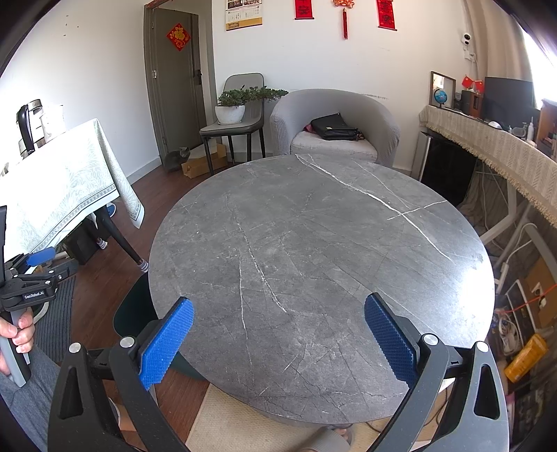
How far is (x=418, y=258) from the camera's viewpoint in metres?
0.205

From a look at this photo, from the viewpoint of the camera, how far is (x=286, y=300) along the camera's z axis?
0.178 meters

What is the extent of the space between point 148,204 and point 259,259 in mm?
1537

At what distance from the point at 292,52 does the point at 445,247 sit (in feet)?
5.589

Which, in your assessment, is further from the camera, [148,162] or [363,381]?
[148,162]

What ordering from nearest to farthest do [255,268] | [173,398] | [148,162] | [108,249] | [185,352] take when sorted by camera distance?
[185,352], [255,268], [173,398], [108,249], [148,162]

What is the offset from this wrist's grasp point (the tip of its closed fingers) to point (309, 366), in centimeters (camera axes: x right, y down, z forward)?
(2.1, 5.8, 0.1)

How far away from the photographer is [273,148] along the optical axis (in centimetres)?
113.4

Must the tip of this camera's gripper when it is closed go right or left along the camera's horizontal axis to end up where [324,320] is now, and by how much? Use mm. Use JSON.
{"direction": "right", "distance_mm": 36}

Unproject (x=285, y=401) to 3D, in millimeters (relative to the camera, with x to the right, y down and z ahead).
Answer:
(5, 111, 111)

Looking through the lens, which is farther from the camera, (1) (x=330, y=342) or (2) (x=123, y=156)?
(2) (x=123, y=156)

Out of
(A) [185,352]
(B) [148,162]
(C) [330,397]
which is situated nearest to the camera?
(C) [330,397]

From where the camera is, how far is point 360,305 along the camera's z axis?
168 mm

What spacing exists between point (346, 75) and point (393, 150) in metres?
0.795

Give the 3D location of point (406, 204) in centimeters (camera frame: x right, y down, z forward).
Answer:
(20.4, -4.8, 29.5)

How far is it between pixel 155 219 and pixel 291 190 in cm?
121.6

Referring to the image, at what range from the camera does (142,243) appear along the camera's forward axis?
1.050 m

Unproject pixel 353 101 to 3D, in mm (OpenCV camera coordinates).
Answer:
(529, -931, 1221)

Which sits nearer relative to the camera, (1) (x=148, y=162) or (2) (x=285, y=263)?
(2) (x=285, y=263)

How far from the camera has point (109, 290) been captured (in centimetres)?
78.3

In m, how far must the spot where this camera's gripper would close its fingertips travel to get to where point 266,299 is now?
0.055

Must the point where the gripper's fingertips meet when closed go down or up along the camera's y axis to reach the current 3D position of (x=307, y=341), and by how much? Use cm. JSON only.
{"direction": "down", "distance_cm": 4.4}

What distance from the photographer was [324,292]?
182mm

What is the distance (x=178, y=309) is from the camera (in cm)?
9.3

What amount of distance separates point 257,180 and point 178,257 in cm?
20.1

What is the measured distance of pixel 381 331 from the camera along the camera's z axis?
0.086 metres

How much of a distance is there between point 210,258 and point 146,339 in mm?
155
